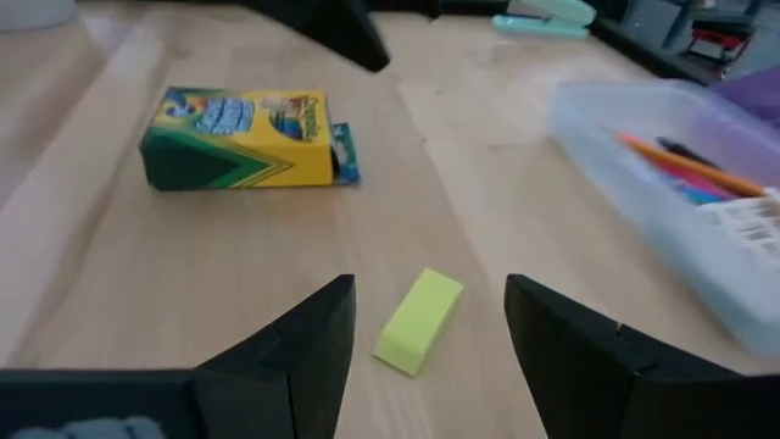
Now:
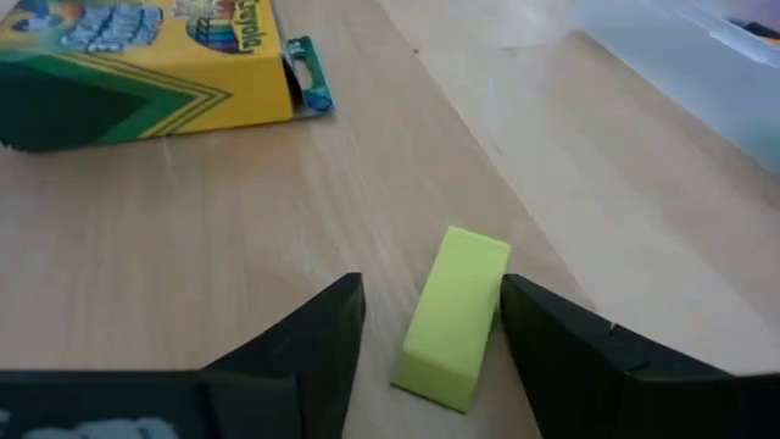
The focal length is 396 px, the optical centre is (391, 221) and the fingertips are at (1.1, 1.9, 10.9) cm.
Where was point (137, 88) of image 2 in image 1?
[234, 157]
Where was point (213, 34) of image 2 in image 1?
[287, 125]
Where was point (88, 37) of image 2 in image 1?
[211, 123]
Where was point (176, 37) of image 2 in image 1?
[263, 125]
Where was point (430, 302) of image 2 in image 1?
[403, 311]
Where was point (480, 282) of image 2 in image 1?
[439, 305]
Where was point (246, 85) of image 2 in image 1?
[304, 161]
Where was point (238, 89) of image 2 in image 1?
[298, 163]
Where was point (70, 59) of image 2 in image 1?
[198, 137]
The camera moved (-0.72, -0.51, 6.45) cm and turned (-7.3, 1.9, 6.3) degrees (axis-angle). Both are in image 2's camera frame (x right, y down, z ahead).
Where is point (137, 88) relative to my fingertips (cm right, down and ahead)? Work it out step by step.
Match in image 1: (234, 157)
Lens distortion: small
Corrected for the turn = (234, 157) rotated by (7.3, -1.9, -6.3) degrees = (205, 122)
Shift in x = 205 - 137 = 68 px
Pixels from centre = 205 - 391 = -186 px
Depth = (focal length * move right - pixels from centre * move ahead) / shift = (396 * (-0.72) - (-186) * 6.45) / 68 = (-285.12 - (-1199.7)) / 68 = 914.58 / 68 = 13.4 cm
Right of the camera ~ -8.7 cm
Down from the camera ~ -4.6 cm
Offset = (right, down, depth) - fingertips = (-8.7, -4.6, 13.4) - (1.1, 1.9, 10.9) = (-9.8, -6.5, 2.5) cm
If I closed now, would that point be between the fingertips? no
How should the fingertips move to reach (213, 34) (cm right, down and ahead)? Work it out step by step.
Match in image 1: (287, 125)
Lens distortion: small
Corrected for the turn = (287, 125) rotated by (7.3, -1.9, -6.3) degrees = (255, 82)
Shift in y = 82 - 34 = 48 px
Pixels from centre = 82 - 221 = -139 px
Depth = (focal length * move down - pixels from centre * move ahead) / shift = (396 * (-0.51) - (-139) * 6.45) / 48 = (-201.96 - (-896.55)) / 48 = 694.59 / 48 = 14.5 cm
Right of the camera = (x - centre x) * depth / focal length = (213 - 391) * 14.5 / 396 = -6.5 cm
Down from the camera = (y - centre y) * depth / focal length = (34 - 221) * 14.5 / 396 = -6.8 cm
Offset = (right, down, depth) - fingertips = (-6.5, -6.8, 14.5) - (1.1, 1.9, 10.9) = (-7.6, -8.7, 3.6) cm
If I closed now, would that point be between the fingertips? no
